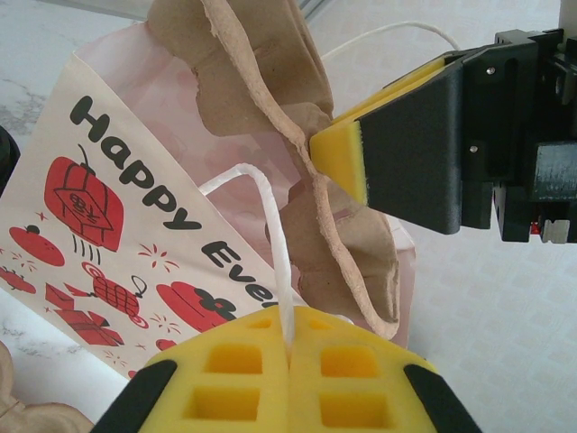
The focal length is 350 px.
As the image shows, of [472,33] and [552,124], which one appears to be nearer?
[552,124]

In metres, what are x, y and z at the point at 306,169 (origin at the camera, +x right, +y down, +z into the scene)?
(0.009, -0.020, 0.153)

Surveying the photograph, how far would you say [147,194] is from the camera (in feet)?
0.492

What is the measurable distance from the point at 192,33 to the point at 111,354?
0.284 m

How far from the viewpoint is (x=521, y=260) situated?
21.99 inches

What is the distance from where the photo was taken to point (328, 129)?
0.145 meters

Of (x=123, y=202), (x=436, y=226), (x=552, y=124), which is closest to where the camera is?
(x=552, y=124)

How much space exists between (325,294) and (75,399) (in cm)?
26.0

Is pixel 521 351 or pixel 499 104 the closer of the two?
pixel 499 104

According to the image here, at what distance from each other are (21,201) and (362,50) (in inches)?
23.73

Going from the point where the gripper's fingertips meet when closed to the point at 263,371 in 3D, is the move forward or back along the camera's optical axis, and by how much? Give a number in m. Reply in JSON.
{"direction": "back", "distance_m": 0.034}

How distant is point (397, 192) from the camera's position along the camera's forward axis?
13.4cm

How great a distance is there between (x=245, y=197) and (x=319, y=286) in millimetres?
70

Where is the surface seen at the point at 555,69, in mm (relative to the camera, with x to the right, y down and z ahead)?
(76, -41, 99)

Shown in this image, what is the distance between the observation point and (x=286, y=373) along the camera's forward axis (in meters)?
0.061

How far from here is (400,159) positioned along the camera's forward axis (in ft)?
0.419

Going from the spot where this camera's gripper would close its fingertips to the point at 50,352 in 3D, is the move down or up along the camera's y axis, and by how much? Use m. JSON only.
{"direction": "down", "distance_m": 0.088}

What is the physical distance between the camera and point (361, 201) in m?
0.142

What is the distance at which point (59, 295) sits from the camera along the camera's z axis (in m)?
0.266

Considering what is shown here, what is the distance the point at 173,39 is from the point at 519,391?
0.754m

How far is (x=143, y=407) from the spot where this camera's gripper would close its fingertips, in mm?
49

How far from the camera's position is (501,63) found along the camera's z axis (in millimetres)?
106

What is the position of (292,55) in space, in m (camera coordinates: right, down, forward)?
(0.003, -0.087, 0.191)

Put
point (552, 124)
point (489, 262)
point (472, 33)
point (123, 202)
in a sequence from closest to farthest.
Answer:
point (552, 124)
point (123, 202)
point (472, 33)
point (489, 262)

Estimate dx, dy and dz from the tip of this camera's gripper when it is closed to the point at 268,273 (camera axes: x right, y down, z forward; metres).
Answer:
(-0.009, -0.004, 0.058)

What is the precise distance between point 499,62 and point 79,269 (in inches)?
9.66

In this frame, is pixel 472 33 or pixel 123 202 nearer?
pixel 123 202
